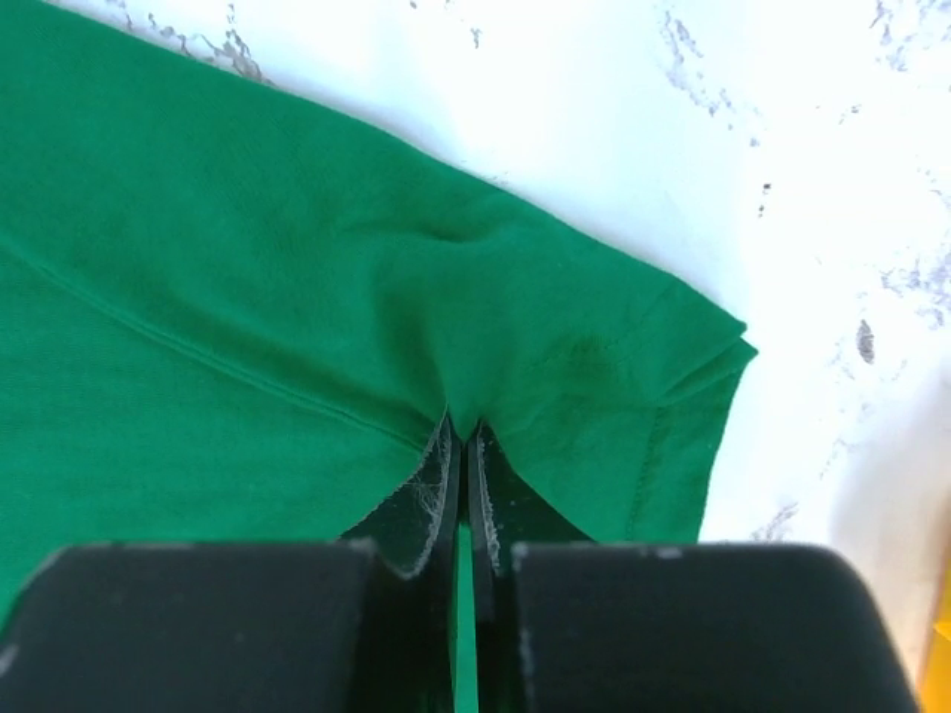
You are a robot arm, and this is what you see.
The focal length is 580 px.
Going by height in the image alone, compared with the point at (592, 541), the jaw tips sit higher.
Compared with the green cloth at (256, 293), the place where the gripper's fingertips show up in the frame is lower.
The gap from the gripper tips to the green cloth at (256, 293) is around 6.3 cm.
